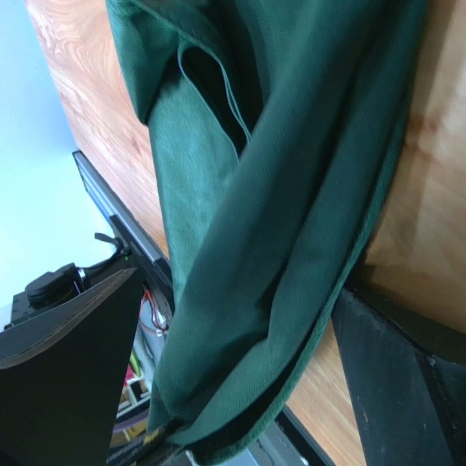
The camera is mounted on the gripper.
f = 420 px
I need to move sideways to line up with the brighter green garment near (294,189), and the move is 1.6 cm to the right.
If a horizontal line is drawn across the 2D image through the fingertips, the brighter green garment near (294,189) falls above it.
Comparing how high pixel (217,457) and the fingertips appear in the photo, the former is lower.
